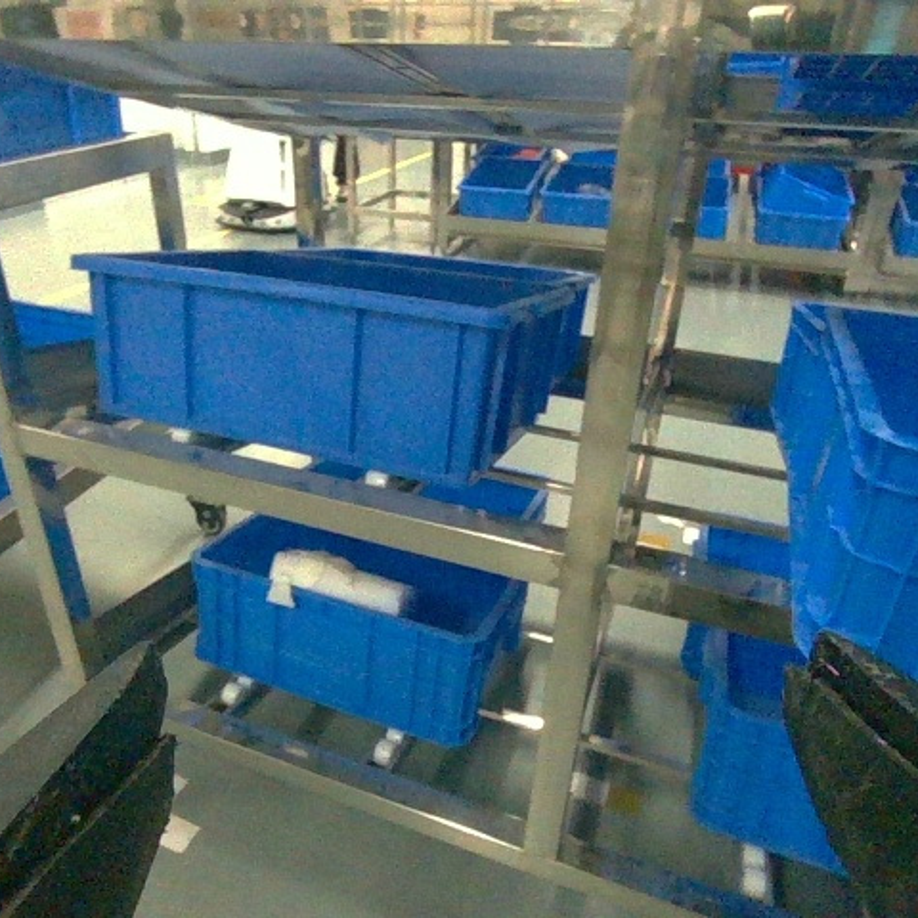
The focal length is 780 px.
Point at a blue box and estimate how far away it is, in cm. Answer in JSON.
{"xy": [412, 674], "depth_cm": 96.9}
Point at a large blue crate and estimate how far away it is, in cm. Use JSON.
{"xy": [352, 362], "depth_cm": 72.7}
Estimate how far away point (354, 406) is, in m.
0.743
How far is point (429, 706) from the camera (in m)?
0.977
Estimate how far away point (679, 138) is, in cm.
48.3
